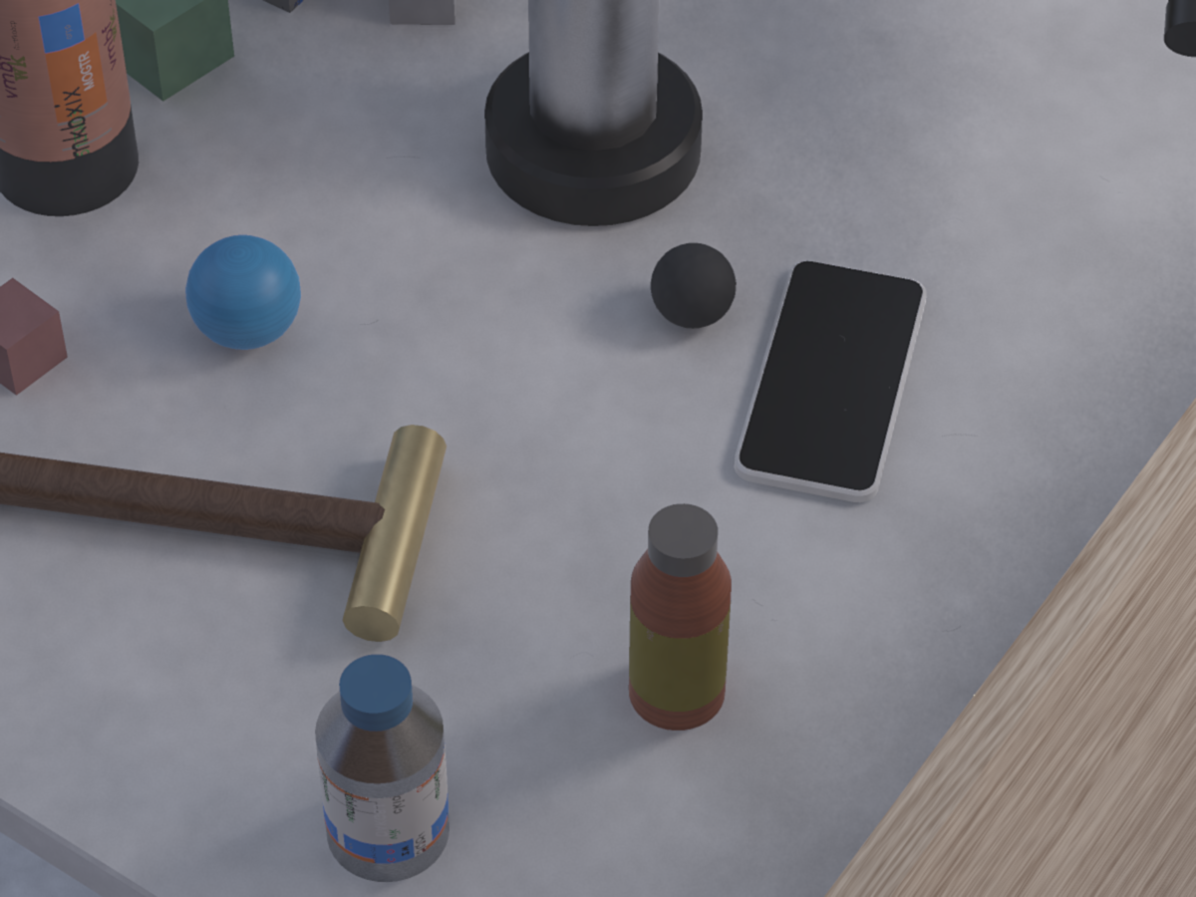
In this image, the depth of the ball at (243, 292) is roughly 1.5 metres.
In this image, the depth of the bottle at (679, 621) is roughly 1.4 metres.
In this image, the depth of the phone at (831, 382) is roughly 1.5 metres.
In this image, the depth of the spot at (861, 401) is roughly 1.5 metres.
In this image, the depth of the spot at (740, 876) is roughly 1.4 metres.
In this image, the depth of the spot at (592, 161) is roughly 1.6 metres.
The straight-line distance between the phone at (831, 382) and the ball at (243, 292) is 0.3 metres.
The camera's distance to the spot at (115, 690) comes out to 1.4 metres.
